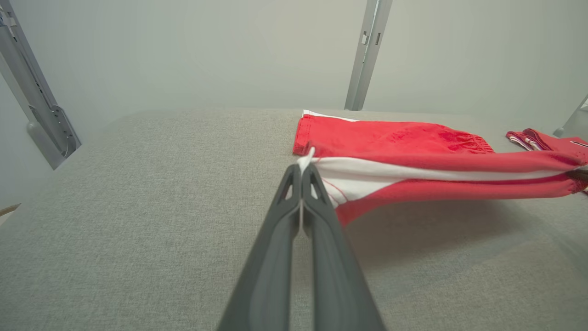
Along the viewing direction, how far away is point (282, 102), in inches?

Approx. 31.4 inches.

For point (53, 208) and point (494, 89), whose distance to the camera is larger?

Point (494, 89).

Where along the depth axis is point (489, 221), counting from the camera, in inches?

Approx. 10.6 inches.

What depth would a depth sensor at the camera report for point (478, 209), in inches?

Approx. 11.1 inches.

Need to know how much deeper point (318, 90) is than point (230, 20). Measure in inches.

Approx. 6.2 inches.

